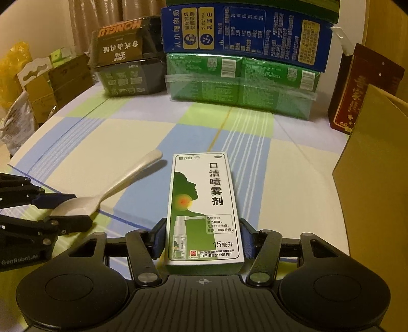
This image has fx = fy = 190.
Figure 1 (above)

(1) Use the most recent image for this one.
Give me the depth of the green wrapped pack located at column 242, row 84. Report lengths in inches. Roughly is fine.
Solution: 11 in.
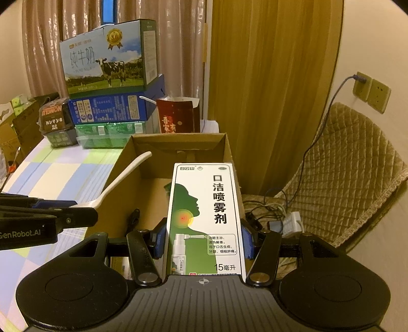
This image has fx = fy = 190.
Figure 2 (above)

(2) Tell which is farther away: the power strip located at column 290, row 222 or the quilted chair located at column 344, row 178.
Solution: The power strip.
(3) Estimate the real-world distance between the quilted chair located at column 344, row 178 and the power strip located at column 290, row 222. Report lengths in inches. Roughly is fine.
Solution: 9 in.
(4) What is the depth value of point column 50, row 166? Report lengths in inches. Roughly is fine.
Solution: 20 in.
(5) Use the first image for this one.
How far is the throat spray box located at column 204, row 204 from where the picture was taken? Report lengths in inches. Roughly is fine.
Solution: 5 in.
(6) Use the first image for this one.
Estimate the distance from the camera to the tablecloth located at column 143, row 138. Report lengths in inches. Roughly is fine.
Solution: 11 in.
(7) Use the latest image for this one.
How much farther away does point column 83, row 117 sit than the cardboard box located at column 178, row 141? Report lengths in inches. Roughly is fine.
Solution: 4 in.
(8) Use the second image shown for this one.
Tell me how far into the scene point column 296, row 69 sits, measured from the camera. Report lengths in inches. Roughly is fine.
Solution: 22 in.
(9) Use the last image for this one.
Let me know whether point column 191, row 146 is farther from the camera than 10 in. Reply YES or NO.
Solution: YES.
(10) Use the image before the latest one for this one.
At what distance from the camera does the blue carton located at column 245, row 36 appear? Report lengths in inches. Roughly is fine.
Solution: 9 in.
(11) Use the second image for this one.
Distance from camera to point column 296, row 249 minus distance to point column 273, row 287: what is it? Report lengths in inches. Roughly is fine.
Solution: 1 in.
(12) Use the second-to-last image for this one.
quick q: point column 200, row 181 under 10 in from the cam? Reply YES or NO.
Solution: YES.
